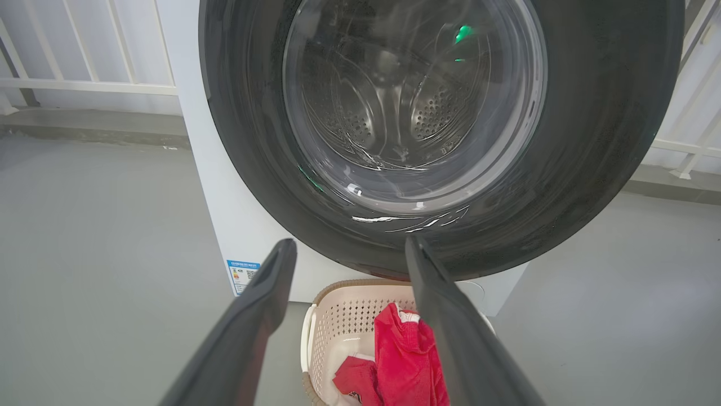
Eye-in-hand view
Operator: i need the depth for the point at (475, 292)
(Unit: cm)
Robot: 53.5 cm
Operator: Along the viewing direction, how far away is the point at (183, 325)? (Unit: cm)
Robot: 53.3 cm
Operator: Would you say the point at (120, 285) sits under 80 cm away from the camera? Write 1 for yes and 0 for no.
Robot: 1
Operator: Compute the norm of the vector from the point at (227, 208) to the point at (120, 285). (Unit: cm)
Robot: 36.6 cm
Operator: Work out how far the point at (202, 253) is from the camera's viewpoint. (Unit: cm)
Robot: 67.9 cm
